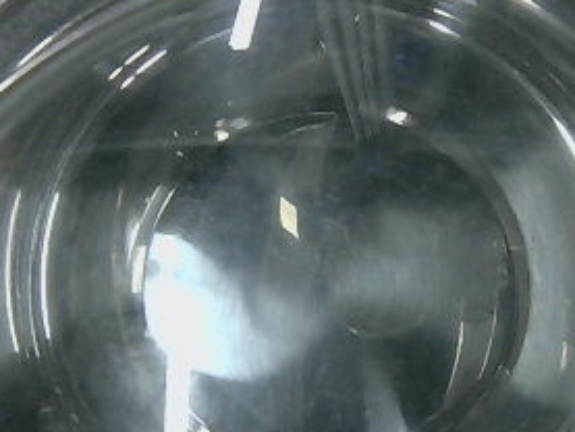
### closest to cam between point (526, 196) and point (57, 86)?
Of the two, point (526, 196) and point (57, 86), the one nearest the camera is point (57, 86).

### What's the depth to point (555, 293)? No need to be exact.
In this image, the depth of point (555, 293) is roughly 27 centimetres.

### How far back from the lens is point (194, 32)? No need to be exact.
In camera coordinates, point (194, 32) has a depth of 20 centimetres.

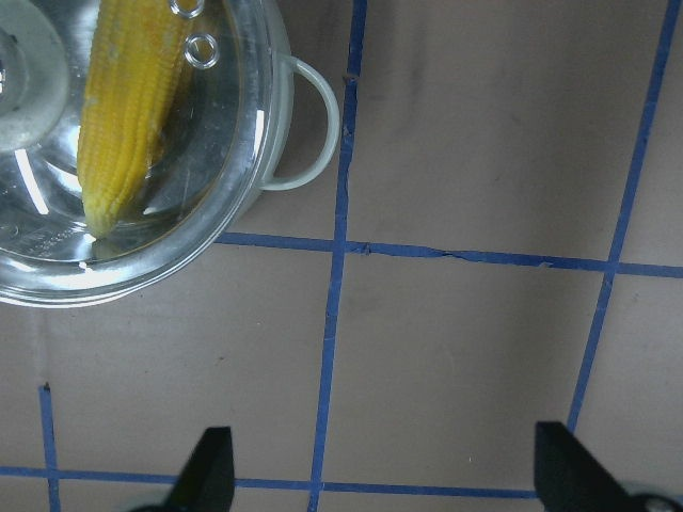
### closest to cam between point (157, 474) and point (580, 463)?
Of the two, point (157, 474) and point (580, 463), the one nearest the camera is point (580, 463).

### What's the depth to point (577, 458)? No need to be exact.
In this image, the depth of point (577, 458) is roughly 12 centimetres.

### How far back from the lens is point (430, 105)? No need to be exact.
In camera coordinates, point (430, 105) has a depth of 38 centimetres.

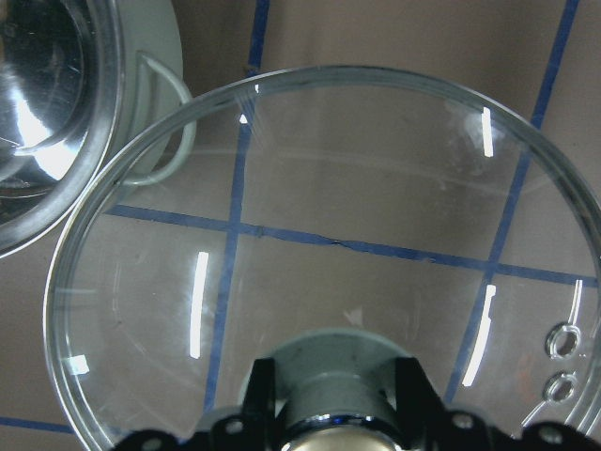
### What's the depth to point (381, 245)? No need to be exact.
In this image, the depth of point (381, 245) is roughly 39 centimetres.

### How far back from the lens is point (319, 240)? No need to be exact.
In camera coordinates, point (319, 240) has a depth of 38 centimetres.

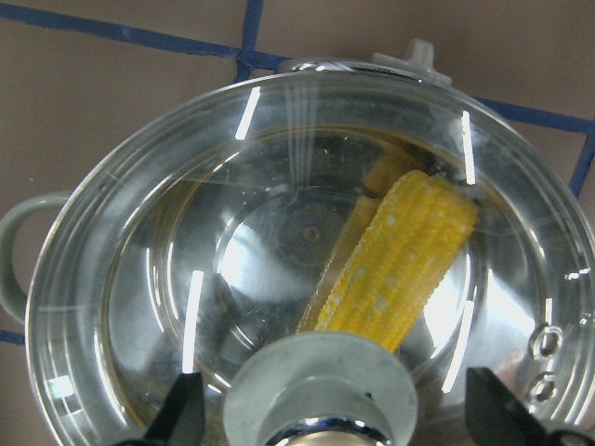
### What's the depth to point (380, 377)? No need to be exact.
In this image, the depth of point (380, 377) is roughly 15 centimetres.

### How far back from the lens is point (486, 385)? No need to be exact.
In camera coordinates, point (486, 385) has a depth of 13 centimetres.

